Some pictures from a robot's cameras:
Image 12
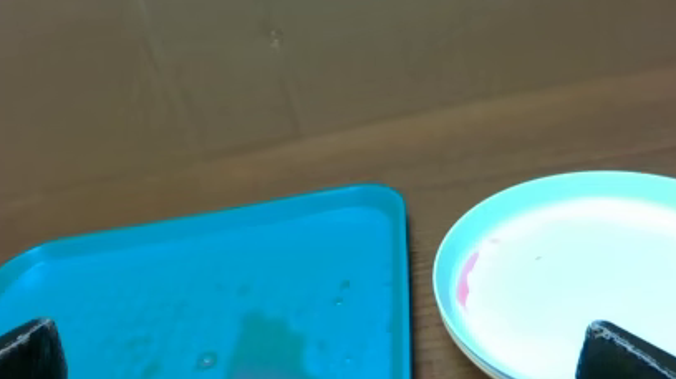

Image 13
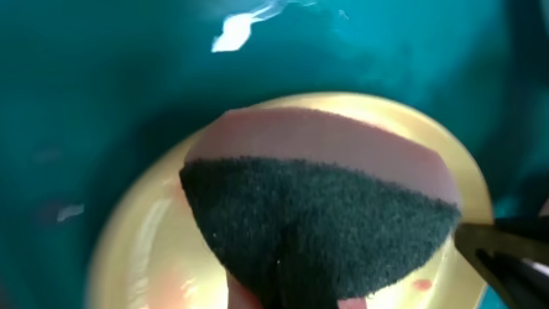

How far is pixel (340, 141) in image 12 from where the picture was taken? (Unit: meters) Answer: 0.614 m
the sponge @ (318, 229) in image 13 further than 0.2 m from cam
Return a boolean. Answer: false
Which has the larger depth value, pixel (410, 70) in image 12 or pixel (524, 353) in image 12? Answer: pixel (410, 70) in image 12
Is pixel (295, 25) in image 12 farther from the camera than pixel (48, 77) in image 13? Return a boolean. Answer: true
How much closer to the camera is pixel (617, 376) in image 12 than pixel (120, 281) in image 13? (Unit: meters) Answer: 0.089 m
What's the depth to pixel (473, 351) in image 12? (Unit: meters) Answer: 0.279 m
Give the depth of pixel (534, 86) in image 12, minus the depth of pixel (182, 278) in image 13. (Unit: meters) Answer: 0.409 m
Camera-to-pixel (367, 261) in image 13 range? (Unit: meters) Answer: 0.075 m
